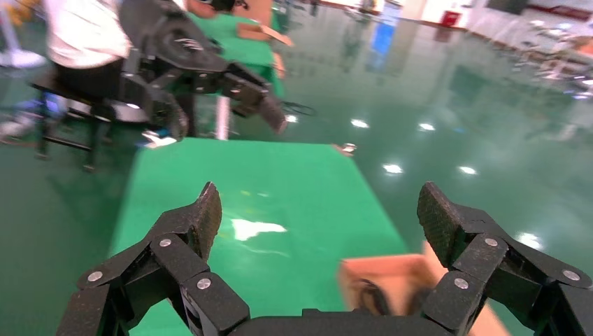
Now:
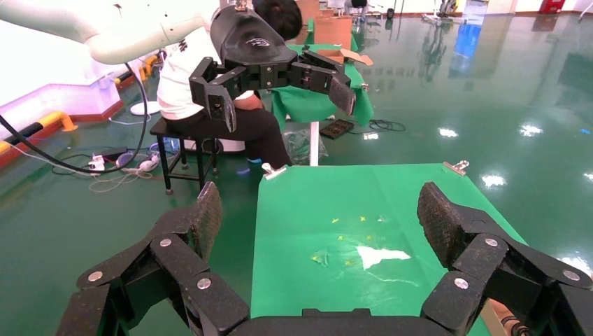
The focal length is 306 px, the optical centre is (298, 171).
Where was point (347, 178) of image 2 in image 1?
[239, 152]
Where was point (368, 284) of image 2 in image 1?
[239, 256]
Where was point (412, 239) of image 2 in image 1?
[290, 214]
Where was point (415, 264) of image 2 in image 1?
[288, 236]
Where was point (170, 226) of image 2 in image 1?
on the gripper
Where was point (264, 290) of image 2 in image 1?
hidden
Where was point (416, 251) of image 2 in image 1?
[291, 225]
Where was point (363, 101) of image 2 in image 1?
[274, 81]
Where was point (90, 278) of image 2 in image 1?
on the gripper
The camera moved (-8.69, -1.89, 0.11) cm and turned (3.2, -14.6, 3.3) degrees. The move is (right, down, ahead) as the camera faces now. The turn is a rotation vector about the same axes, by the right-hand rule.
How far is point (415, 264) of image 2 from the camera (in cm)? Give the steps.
In image 1: (288, 236)
Lens distortion: small
Corrected for the turn = (288, 236) rotated by (-3.2, 14.6, -3.3) degrees = (372, 254)
Parallax in x = 372 − 415 = -43 px
Pixels from centre = 372 − 298 = 74 px
Depth = (focal length × move right − pixels from centre × move ahead) ÷ parallax = (306 × (-8.69) − 74 × 0.11) ÷ (-43) = (-2659.14 − 8.14) ÷ (-43) = -2667.28 ÷ (-43) = 62.0 cm
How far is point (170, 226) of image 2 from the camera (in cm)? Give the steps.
In image 1: it moves with the camera, so can't triangulate
Depth by eye ≈ 10.9 cm
